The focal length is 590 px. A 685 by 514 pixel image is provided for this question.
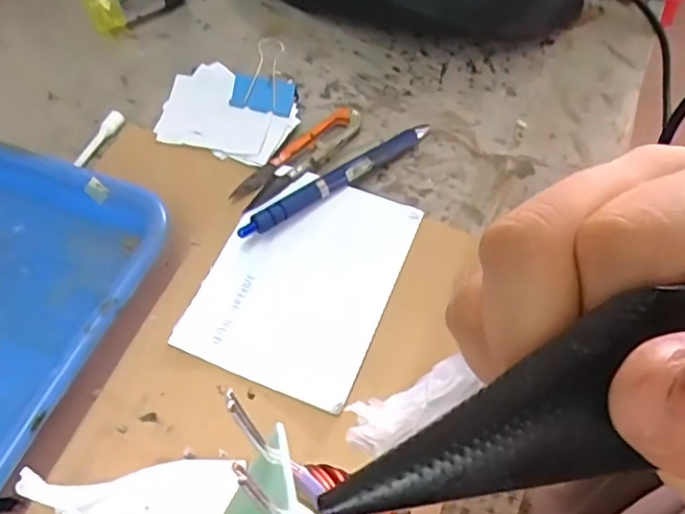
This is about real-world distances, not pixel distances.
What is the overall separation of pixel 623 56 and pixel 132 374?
1.310 ft

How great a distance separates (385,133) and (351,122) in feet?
0.080

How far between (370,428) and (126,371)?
0.163m

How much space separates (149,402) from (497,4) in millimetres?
398

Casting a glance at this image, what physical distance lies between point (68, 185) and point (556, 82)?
12.77 inches

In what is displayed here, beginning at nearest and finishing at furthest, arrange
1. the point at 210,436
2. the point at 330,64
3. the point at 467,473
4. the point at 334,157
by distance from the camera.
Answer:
the point at 467,473
the point at 210,436
the point at 334,157
the point at 330,64

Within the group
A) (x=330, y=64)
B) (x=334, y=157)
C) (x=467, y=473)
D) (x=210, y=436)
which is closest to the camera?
(x=467, y=473)

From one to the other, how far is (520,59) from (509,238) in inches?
14.07

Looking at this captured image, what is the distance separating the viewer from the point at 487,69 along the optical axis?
1.357 ft

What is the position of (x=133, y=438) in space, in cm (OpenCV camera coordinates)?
(-10.0, 8.6, 28.0)

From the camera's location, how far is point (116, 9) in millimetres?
411

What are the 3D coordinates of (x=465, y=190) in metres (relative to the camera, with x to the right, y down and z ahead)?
(0.076, -0.041, 0.365)

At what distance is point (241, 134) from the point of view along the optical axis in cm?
36.7

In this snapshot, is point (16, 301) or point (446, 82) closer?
point (16, 301)

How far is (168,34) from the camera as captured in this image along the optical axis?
1.393ft

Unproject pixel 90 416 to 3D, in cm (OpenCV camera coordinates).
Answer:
(-12.2, 7.7, 28.4)

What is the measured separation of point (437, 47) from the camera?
0.421 meters

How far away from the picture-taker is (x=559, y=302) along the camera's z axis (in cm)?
10.4

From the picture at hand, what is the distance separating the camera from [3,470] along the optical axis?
0.792ft

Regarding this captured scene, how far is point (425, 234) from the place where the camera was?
34.3 cm

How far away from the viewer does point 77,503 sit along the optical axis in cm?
24.8

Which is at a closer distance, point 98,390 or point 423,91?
point 98,390

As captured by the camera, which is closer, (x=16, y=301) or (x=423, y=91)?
(x=16, y=301)
